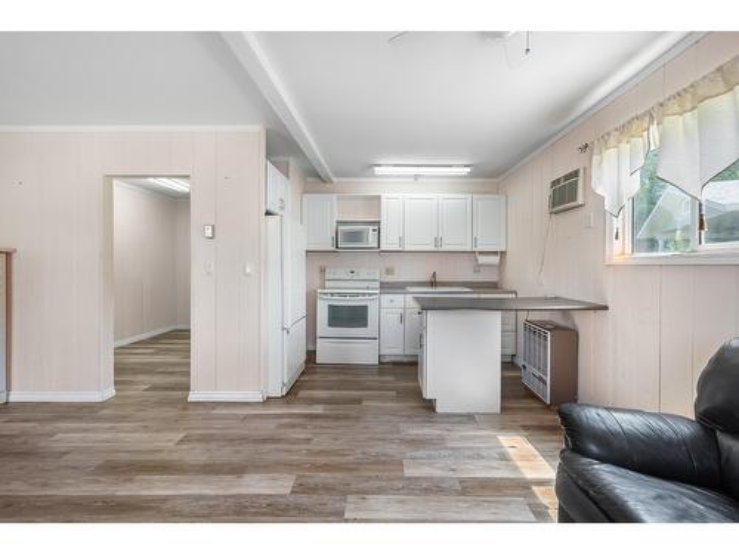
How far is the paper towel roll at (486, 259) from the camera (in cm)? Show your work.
Opposite edges: (475, 259), (500, 259)
Physical size ≈ 34.9 cm
Size in the image = 500 - 475 = 25 px
Focal length ≈ 380 px
Depth = focal length · physical size / size in the image = 380 · 34.9 / 25 = 530.5 cm
